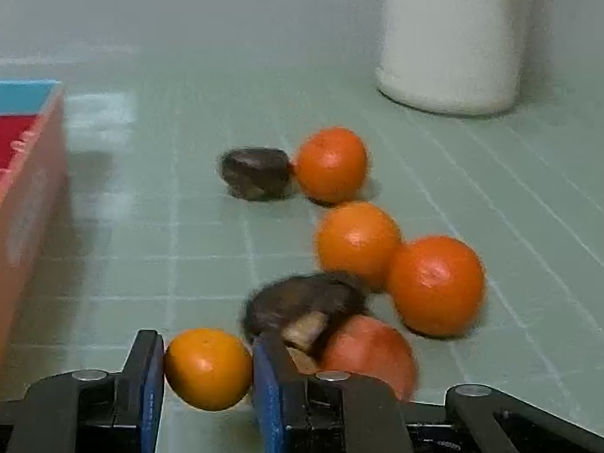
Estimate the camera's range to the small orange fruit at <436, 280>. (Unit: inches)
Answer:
9.0 inches
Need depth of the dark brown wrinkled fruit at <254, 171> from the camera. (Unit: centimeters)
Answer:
34.0 centimeters
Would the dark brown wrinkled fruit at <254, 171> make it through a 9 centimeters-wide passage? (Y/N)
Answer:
Y
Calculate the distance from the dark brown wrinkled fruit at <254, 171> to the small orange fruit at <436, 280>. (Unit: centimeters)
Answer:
13.5 centimeters
